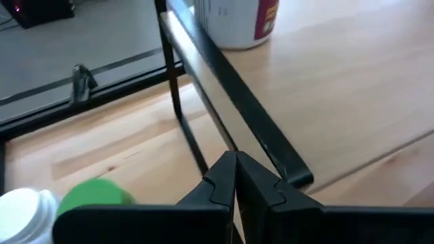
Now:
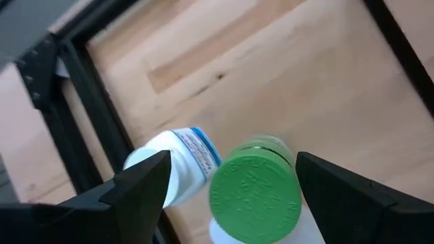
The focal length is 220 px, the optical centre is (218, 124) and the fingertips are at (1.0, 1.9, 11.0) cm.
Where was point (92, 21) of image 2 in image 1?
[14, 127]
